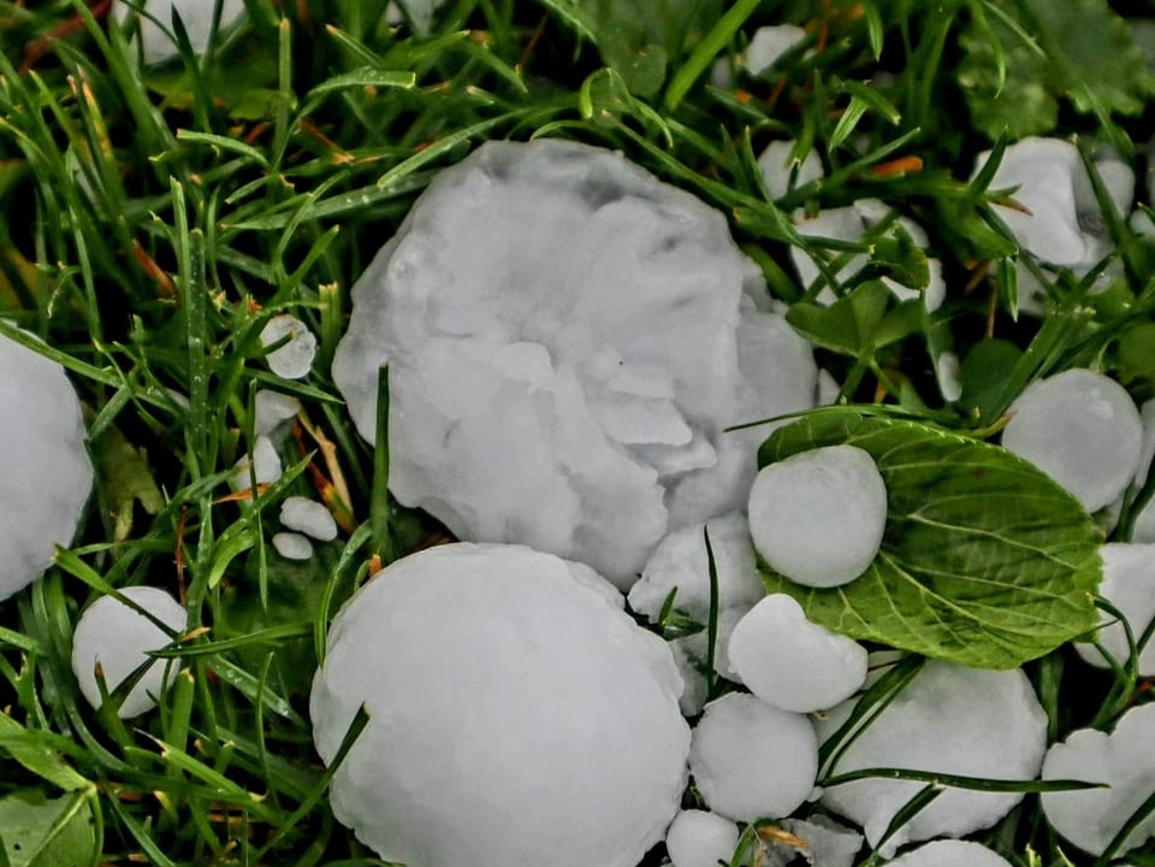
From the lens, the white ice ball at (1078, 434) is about 0.296 meters away.
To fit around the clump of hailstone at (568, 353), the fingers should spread 0.065 meters.
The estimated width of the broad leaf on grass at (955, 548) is 0.033 meters.
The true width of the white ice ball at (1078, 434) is 0.021 meters.
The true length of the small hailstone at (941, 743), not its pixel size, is 0.035 meters.
